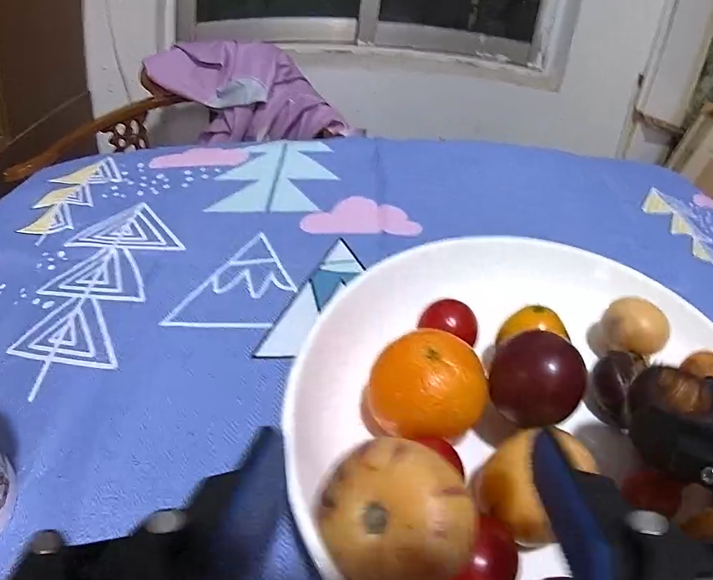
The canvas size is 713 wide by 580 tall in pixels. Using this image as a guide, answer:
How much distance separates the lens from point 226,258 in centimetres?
27.8

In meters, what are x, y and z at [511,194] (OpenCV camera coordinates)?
(0.135, -0.086, 0.368)

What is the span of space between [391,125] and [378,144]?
0.86m

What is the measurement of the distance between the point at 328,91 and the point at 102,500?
3.874 feet

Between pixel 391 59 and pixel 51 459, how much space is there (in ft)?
3.99

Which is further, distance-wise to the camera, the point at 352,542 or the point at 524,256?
the point at 524,256

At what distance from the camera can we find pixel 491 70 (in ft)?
3.73

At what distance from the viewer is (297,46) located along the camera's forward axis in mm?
1115

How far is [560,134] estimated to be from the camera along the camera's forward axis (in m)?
1.23

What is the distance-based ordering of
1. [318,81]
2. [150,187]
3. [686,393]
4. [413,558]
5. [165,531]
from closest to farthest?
1. [165,531]
2. [413,558]
3. [686,393]
4. [150,187]
5. [318,81]

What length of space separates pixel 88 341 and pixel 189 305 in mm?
65

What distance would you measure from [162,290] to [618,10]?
1414 mm

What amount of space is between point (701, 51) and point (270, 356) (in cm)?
160.7

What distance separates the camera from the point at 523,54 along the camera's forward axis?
1.18 metres

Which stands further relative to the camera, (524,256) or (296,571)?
(524,256)

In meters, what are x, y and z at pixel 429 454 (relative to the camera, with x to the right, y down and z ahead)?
(0.019, 0.044, 0.112)

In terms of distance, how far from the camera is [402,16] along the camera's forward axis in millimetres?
1116

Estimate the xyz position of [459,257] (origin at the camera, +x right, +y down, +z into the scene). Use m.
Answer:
(0.056, -0.018, 0.238)

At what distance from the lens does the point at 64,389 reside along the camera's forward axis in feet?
0.62

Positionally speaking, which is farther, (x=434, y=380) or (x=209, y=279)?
(x=209, y=279)

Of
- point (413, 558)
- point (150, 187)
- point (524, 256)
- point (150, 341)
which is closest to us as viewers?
point (413, 558)

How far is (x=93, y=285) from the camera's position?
253 mm

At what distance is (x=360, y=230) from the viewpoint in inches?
12.18
